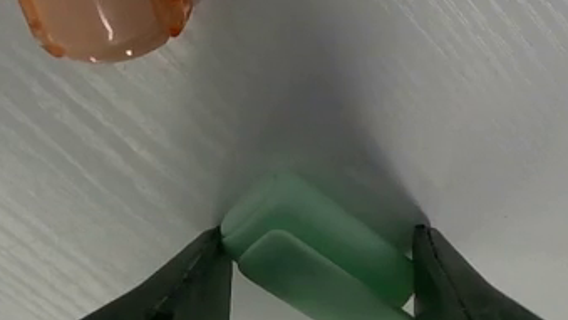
- How far are you from the green eraser @ 282,263? Measure from the fingertips.
- That's about 0.6 inches.
